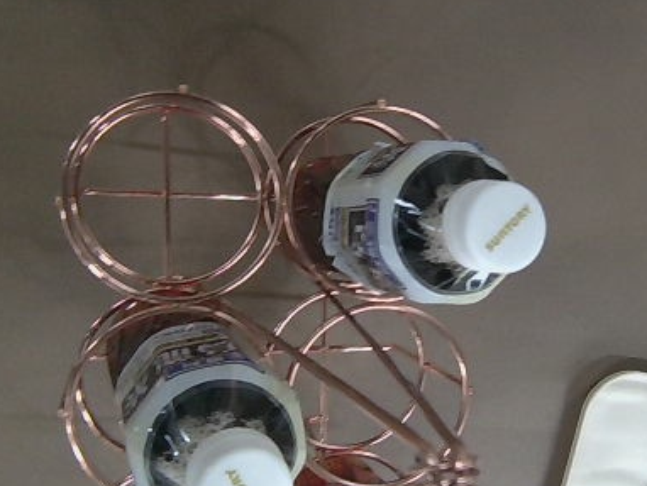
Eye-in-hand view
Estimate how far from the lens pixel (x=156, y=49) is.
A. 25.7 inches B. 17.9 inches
B.
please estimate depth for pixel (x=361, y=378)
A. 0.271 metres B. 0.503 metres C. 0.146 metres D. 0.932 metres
B.
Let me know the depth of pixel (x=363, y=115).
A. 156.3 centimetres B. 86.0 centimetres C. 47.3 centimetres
C.
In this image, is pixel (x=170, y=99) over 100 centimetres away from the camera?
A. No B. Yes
A.
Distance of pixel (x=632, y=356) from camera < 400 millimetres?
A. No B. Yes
A.
